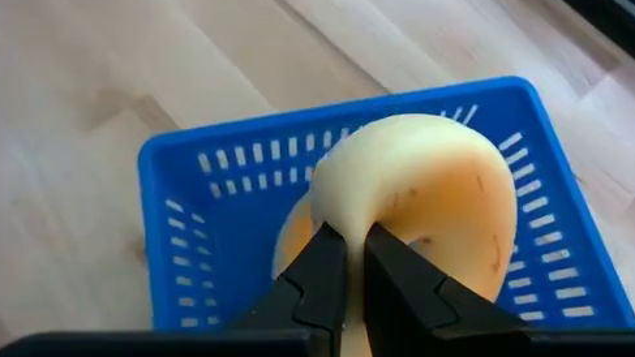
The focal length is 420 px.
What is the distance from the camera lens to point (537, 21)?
0.25 metres

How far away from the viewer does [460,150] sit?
0.349ft

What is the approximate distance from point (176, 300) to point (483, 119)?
0.14 m

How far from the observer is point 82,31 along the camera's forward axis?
0.23 meters

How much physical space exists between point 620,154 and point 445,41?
4.50 inches

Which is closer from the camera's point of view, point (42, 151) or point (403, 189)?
point (403, 189)

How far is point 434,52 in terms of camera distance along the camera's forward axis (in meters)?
0.24

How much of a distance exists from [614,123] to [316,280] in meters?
0.24

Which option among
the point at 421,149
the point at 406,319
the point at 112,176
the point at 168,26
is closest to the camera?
the point at 406,319

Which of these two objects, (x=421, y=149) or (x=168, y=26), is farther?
(x=168, y=26)

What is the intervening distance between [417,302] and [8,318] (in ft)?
0.62

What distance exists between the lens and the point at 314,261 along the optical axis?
0.267 ft

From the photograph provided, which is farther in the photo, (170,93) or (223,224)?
(170,93)

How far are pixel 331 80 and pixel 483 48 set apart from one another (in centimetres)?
9.2

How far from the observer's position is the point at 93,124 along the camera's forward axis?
0.21 meters

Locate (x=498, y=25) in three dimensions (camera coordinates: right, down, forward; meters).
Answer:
(0.108, -0.091, 0.250)

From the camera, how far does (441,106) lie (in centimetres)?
16.5

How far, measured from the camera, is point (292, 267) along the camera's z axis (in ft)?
0.26

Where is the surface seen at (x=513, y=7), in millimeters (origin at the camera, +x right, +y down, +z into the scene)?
(119, -104, 255)

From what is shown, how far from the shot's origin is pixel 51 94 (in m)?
0.21

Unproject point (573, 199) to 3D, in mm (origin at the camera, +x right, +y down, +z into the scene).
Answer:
(93, 8, 154)

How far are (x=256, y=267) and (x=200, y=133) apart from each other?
0.07m

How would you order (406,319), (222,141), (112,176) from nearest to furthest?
(406,319)
(222,141)
(112,176)
